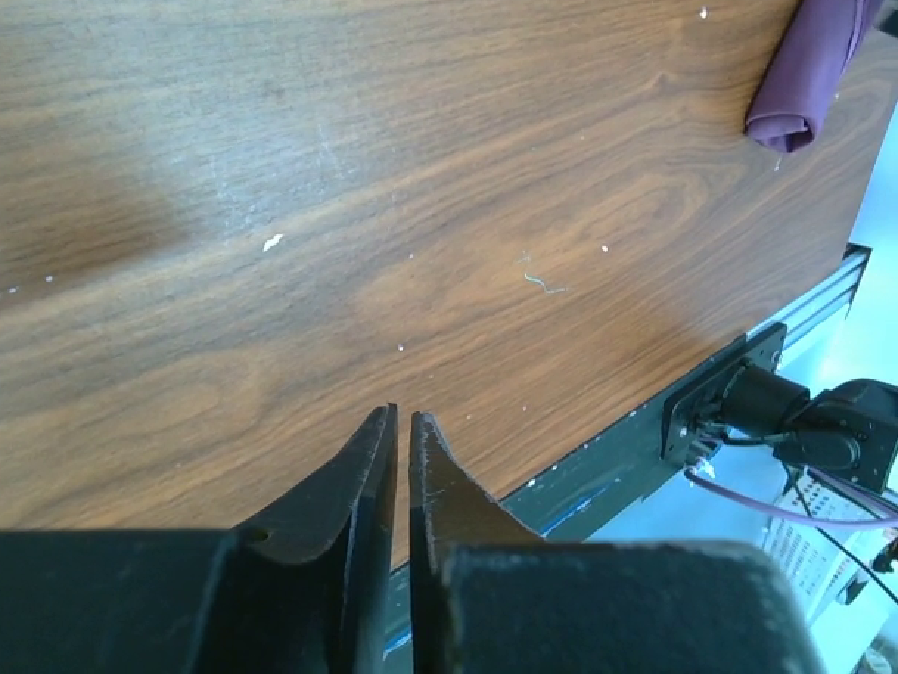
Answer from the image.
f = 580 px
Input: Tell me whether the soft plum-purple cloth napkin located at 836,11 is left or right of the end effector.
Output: Pretty sure it's right.
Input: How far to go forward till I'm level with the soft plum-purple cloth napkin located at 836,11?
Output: About 31 centimeters along the axis.
